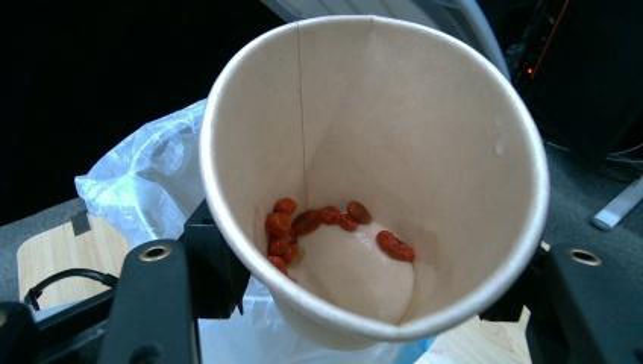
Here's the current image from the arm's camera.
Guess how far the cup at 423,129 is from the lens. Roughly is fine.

10cm

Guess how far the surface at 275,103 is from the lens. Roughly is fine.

9cm

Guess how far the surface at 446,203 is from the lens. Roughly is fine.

10cm

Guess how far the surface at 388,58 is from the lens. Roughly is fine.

10cm

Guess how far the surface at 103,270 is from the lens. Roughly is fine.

43cm

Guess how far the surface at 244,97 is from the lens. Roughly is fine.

8cm

